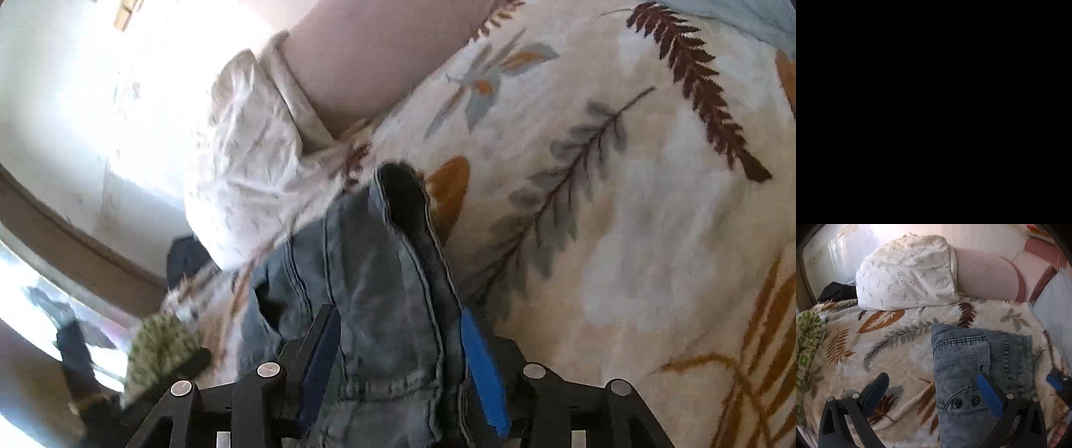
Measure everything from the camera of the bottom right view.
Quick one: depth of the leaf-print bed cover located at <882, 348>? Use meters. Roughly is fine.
0.24m

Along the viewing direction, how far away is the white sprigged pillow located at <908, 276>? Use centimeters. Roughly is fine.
26cm

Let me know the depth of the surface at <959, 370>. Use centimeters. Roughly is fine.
14cm

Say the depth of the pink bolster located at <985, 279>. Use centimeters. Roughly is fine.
34cm

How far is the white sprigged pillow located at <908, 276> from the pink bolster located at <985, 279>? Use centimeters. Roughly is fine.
31cm

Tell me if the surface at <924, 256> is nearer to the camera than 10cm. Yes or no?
No

